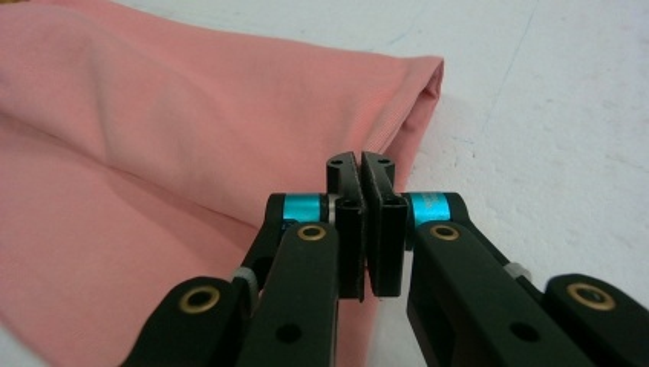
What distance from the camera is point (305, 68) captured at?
0.633 feet

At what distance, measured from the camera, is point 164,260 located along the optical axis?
0.145m

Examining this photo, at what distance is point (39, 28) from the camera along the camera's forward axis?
237mm

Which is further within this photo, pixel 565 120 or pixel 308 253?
pixel 565 120

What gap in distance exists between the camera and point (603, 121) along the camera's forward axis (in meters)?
0.163

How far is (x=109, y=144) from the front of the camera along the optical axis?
186mm

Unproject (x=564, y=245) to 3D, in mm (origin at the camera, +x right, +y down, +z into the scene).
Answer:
(95, 25, 130)

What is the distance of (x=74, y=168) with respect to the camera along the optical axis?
0.192m

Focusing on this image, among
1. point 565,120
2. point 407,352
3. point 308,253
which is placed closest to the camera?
point 308,253

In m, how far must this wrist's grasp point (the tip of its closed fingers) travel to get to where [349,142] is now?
0.059

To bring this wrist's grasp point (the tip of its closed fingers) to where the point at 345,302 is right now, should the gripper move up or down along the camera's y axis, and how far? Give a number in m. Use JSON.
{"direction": "down", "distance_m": 0.035}

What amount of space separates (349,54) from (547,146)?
0.380 ft

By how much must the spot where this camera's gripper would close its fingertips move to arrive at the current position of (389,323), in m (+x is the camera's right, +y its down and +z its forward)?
(0.015, 0.046, 0.011)

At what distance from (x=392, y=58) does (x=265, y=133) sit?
85mm

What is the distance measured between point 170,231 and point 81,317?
0.153 ft

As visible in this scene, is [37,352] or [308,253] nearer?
[308,253]

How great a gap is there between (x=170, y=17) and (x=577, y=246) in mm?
351

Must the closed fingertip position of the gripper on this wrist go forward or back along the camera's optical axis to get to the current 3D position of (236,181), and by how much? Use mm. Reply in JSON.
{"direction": "forward", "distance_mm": 45}

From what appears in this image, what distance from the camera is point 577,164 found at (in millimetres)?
151

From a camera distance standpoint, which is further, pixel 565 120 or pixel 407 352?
pixel 565 120

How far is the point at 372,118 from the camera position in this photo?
0.550 ft

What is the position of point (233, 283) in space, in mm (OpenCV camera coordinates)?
(-17, 19, 63)

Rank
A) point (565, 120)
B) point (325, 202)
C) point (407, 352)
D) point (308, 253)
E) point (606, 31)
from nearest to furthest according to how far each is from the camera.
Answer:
point (308, 253) → point (325, 202) → point (407, 352) → point (565, 120) → point (606, 31)

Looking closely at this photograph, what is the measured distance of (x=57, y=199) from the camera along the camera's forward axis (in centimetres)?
18.0

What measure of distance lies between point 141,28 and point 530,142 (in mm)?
273

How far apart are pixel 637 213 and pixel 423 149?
89 mm

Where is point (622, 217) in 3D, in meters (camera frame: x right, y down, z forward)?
(0.120, 0.014, 0.133)
